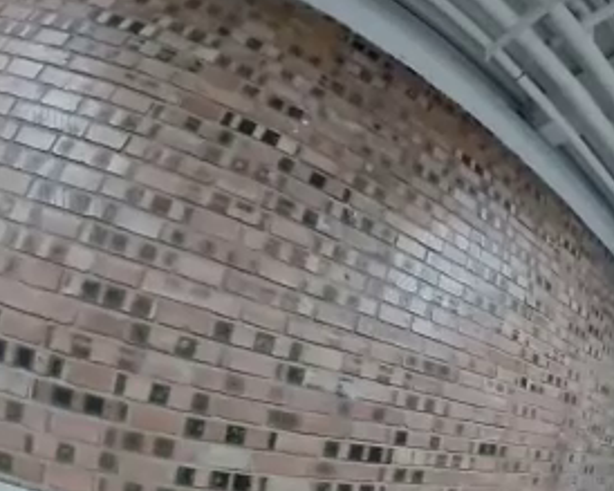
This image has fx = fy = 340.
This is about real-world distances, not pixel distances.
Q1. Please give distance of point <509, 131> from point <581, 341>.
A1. around 111.6 centimetres

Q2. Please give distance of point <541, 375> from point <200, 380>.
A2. around 130.8 centimetres

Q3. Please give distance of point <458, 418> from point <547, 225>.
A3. around 106.0 centimetres

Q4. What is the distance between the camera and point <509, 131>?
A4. around 144.4 centimetres

